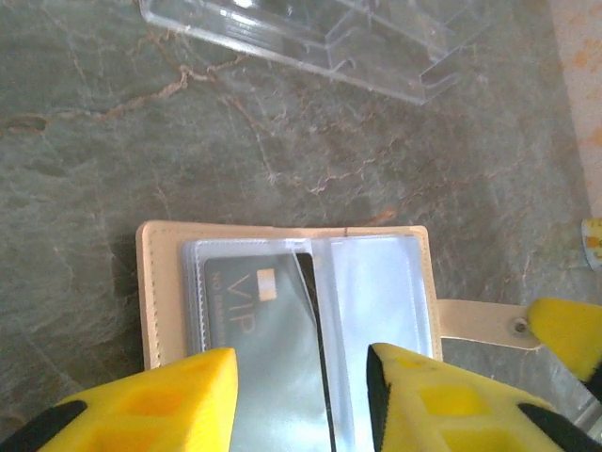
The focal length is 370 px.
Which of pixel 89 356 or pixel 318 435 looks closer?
pixel 89 356

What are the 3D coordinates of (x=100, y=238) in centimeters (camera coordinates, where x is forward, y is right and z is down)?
(11.4, -6.1, 0.4)

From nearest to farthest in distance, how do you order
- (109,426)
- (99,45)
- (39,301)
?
(109,426)
(39,301)
(99,45)

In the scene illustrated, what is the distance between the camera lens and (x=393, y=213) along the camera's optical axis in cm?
21.8

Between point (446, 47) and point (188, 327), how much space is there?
12.13 inches

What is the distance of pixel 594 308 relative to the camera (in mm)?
161

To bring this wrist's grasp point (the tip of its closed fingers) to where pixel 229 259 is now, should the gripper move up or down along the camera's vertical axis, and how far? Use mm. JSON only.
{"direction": "up", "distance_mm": 23}

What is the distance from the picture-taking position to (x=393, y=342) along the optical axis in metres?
0.181

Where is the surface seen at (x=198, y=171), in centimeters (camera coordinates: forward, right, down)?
(13.9, -3.7, -2.1)

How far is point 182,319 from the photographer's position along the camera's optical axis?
0.119m

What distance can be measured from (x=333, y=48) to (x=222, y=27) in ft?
0.237

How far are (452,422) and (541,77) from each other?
0.585 m

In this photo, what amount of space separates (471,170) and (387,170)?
12.0cm

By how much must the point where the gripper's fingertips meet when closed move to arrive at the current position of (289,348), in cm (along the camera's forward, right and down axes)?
(4.3, -0.4, 1.0)

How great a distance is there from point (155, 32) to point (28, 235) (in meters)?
0.086

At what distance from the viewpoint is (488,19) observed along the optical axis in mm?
393

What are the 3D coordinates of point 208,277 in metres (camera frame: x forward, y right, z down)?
(0.122, -0.029, 0.017)

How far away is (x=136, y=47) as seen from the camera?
0.131 m

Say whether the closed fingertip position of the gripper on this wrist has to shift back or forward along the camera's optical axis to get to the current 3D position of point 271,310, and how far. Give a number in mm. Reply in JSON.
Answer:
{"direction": "forward", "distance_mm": 41}

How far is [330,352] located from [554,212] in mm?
412

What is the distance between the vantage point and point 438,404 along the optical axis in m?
0.070

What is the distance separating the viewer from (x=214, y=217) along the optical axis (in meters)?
0.141

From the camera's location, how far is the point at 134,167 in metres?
0.124

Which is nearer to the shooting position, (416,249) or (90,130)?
(90,130)

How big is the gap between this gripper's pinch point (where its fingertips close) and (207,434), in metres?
0.031

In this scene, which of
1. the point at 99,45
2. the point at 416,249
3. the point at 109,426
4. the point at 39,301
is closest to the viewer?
the point at 109,426

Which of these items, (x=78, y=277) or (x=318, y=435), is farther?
(x=318, y=435)
